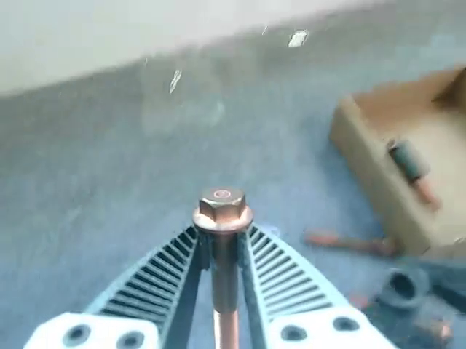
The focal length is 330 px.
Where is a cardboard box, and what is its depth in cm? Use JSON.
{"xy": [423, 112], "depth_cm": 35.8}
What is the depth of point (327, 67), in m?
0.414
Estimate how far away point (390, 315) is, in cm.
13.4
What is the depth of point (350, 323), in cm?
7.6
